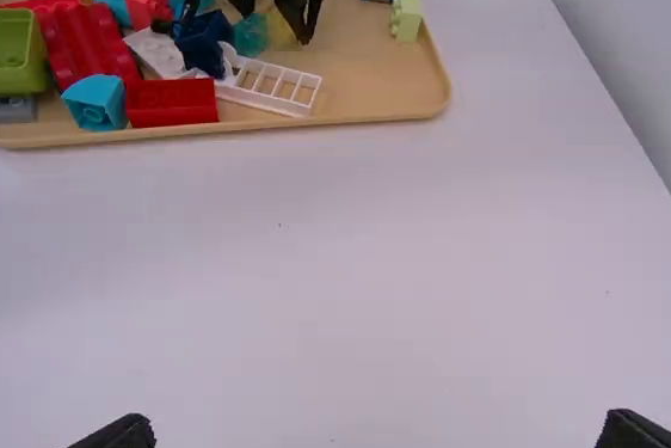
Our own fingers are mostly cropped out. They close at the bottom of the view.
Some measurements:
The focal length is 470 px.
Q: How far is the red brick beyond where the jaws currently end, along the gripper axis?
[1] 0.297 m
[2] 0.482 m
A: [1]
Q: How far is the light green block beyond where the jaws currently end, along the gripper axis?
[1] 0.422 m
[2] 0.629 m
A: [1]
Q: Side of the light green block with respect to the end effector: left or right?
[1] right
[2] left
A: [1]
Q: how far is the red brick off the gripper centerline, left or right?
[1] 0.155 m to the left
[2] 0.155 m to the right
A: [1]
